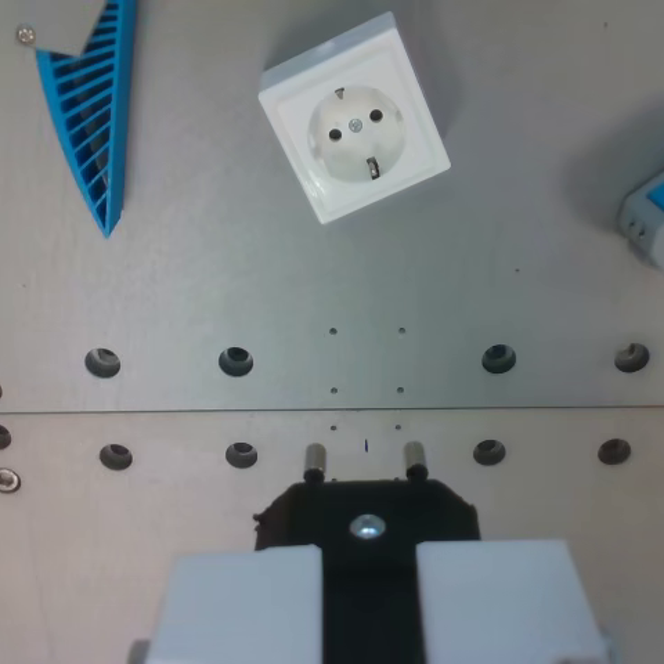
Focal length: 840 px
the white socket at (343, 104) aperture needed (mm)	58
